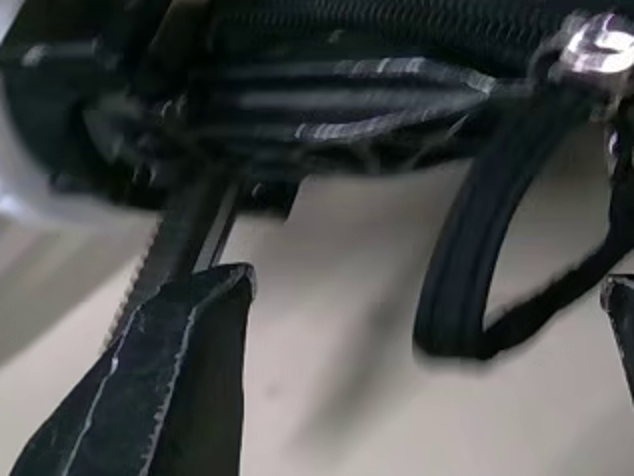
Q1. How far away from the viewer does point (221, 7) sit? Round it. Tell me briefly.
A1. Somewhere near 0.14 m.

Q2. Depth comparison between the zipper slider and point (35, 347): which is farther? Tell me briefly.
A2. Probably point (35, 347).

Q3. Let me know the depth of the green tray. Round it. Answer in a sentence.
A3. I don't see any green tray in this image.

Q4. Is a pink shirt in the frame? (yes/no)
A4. No.

